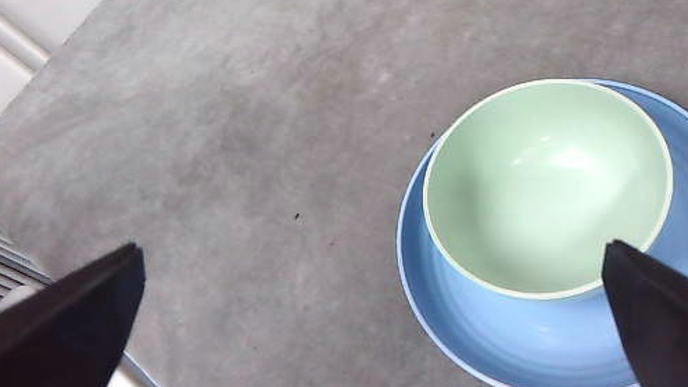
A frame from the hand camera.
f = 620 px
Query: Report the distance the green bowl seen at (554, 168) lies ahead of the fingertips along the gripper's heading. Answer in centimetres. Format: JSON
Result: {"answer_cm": 26.3}
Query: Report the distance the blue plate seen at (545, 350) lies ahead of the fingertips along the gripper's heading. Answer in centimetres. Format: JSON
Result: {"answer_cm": 17.2}
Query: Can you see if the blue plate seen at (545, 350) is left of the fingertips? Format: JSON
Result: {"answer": false}
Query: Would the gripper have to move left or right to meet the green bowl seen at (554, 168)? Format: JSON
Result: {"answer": "right"}
